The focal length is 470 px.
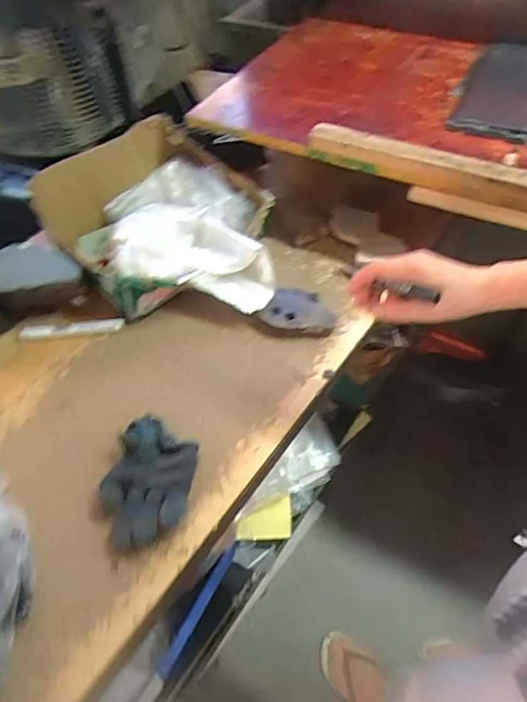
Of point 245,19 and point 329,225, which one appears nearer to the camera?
point 329,225

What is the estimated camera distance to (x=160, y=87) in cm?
217.1

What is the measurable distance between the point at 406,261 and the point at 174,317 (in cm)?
38.0

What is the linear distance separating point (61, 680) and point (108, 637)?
0.050 metres

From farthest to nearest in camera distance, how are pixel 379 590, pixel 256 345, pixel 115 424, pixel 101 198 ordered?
pixel 379 590 > pixel 101 198 > pixel 256 345 > pixel 115 424

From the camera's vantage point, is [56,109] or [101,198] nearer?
[101,198]

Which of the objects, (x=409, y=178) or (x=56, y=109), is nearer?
(x=409, y=178)

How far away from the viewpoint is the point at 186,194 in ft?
2.686

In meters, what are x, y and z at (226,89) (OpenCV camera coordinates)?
(-0.066, -0.468, 0.847)

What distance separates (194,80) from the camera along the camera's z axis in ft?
8.355

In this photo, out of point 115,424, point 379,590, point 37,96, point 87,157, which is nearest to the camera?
point 115,424

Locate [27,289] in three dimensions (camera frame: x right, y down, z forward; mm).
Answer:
(-344, -89, 691)

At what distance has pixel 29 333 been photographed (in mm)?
705

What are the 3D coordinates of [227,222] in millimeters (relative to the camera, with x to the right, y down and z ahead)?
(-60, -214, 792)

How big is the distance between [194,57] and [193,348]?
232.8 centimetres

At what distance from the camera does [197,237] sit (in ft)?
2.513

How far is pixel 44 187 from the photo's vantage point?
824 mm

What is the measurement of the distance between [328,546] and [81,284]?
0.920 metres

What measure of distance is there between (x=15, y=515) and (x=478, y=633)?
1065mm

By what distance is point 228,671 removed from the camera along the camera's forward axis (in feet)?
3.315

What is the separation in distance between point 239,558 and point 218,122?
82.9 centimetres

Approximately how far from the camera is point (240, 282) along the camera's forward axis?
2.313 ft

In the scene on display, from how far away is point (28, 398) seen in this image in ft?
2.143
